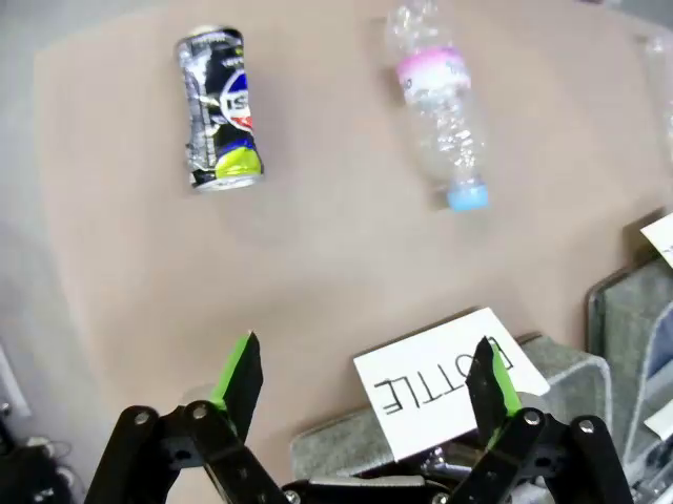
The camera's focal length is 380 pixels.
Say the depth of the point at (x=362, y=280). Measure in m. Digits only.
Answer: 0.30
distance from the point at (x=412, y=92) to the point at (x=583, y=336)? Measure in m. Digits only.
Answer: 0.32
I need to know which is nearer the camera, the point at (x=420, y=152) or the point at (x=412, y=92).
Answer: point at (x=412, y=92)
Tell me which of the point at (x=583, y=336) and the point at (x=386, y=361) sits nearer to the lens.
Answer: point at (x=386, y=361)
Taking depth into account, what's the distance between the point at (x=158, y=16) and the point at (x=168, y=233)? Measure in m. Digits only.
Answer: 0.19
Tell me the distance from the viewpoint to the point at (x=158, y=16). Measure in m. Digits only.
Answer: 0.24
